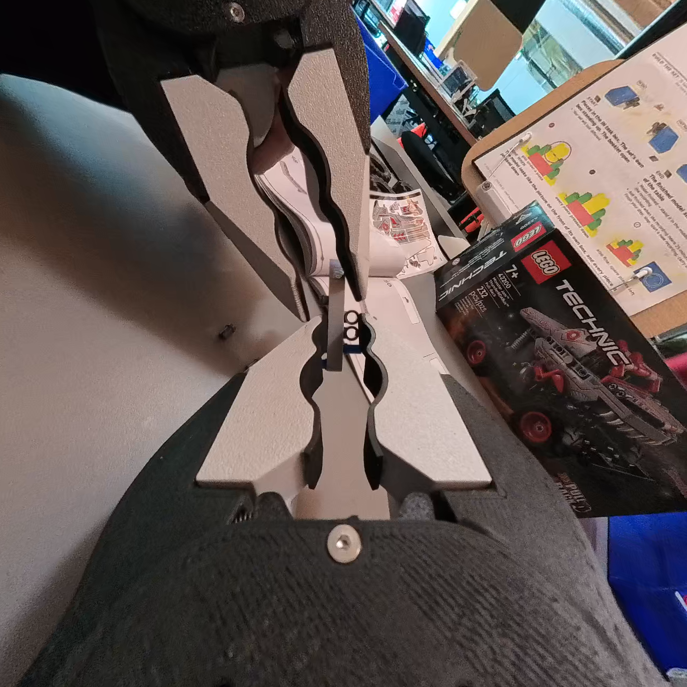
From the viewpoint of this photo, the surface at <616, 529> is 13.6 inches away.
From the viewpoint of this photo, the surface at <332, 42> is 4.5 inches away.
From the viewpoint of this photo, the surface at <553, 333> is 11.0 inches away.
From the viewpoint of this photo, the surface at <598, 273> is 14.0 inches away.
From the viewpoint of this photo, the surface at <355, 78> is 4.7 inches away.
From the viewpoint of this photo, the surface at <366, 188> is 5.2 inches away.
